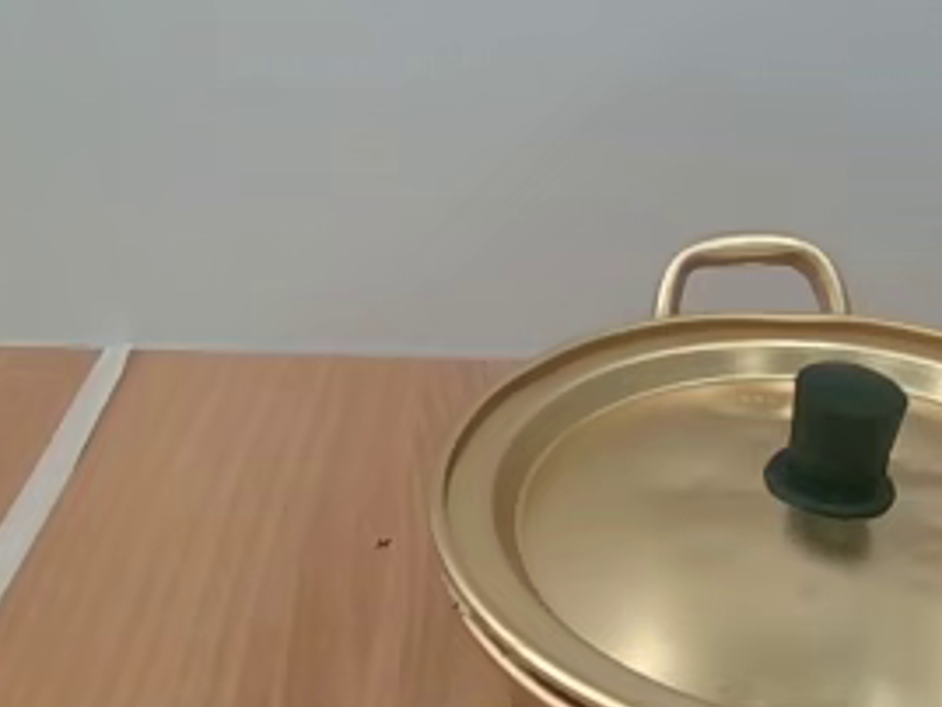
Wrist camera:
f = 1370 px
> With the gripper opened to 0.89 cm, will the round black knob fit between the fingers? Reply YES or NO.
NO
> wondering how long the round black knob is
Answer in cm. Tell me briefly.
Measured end to end, the round black knob is approximately 3.1 cm.
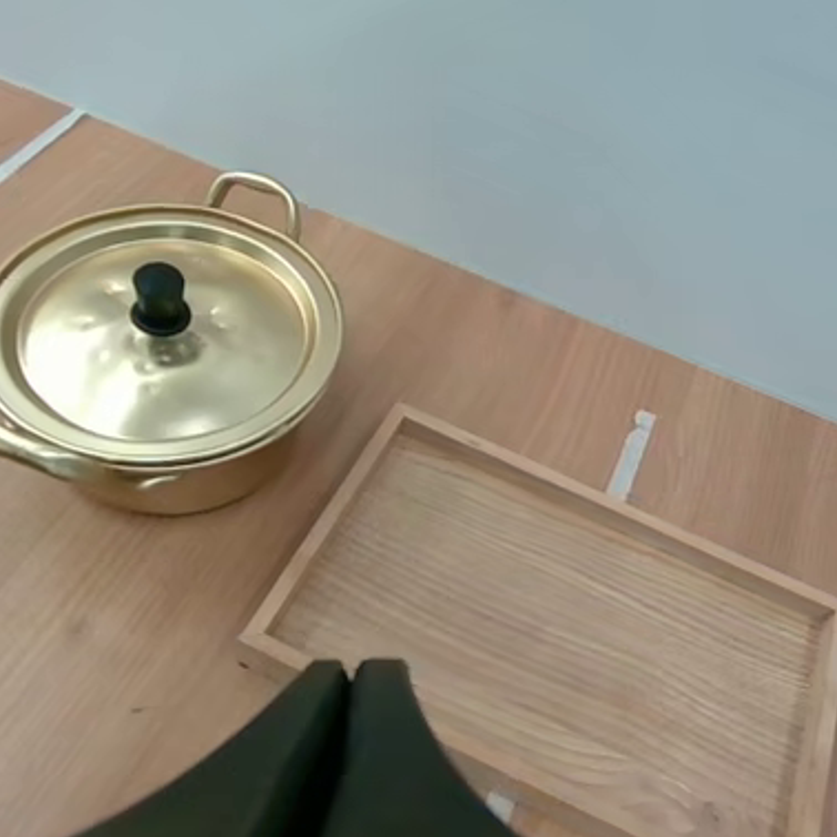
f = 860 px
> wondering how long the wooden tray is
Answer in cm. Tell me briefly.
Measured end to end, the wooden tray is approximately 25.9 cm.
